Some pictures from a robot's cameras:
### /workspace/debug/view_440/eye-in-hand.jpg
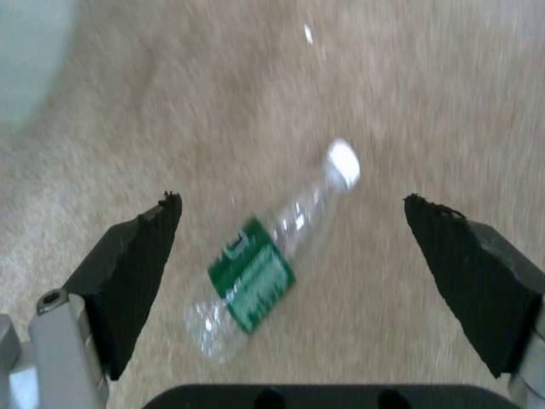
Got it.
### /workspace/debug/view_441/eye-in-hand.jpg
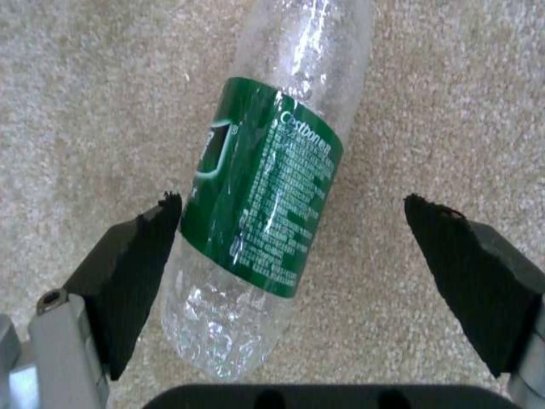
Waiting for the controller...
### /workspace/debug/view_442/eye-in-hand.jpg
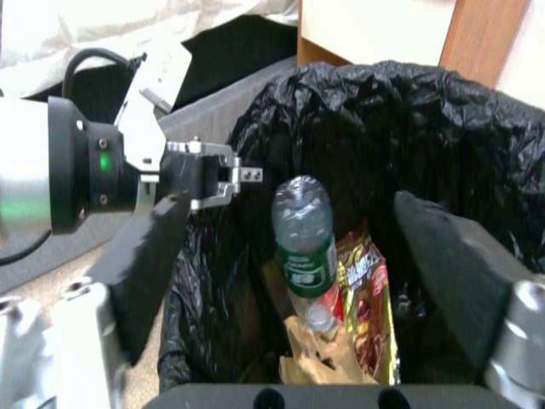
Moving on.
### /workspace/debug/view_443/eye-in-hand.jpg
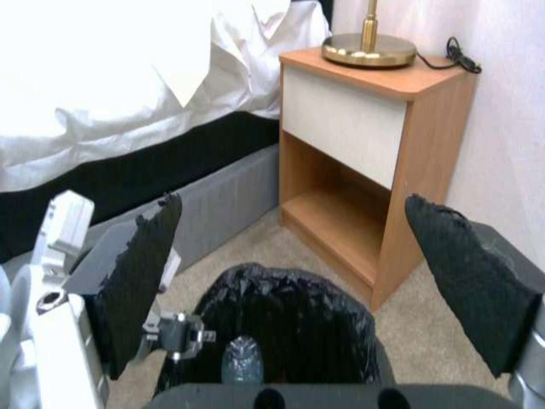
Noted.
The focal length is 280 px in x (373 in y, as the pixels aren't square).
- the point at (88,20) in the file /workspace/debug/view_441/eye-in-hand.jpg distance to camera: 0.169m
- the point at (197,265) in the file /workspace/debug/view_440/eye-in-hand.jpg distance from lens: 0.286m
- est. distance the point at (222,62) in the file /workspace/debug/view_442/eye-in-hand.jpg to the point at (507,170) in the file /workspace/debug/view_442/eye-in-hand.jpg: 0.680m
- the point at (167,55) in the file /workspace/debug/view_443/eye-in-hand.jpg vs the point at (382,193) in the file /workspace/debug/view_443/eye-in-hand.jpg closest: the point at (167,55) in the file /workspace/debug/view_443/eye-in-hand.jpg
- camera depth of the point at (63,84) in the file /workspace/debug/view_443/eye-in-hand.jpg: 0.505m
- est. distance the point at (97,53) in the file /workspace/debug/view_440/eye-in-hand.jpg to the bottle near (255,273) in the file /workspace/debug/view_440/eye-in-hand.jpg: 0.297m
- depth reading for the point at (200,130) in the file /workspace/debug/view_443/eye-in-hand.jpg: 0.768m
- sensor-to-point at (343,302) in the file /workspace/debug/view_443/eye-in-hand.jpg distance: 0.398m
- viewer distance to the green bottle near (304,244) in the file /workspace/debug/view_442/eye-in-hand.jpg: 0.248m
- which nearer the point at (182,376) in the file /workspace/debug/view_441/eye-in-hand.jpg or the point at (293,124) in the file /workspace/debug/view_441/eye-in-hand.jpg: the point at (293,124) in the file /workspace/debug/view_441/eye-in-hand.jpg
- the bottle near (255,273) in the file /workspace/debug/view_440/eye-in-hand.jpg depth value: 0.219m
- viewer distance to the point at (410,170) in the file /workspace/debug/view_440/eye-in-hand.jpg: 0.276m
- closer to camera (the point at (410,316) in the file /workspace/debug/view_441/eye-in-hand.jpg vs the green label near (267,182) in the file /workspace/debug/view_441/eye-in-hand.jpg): the green label near (267,182) in the file /workspace/debug/view_441/eye-in-hand.jpg
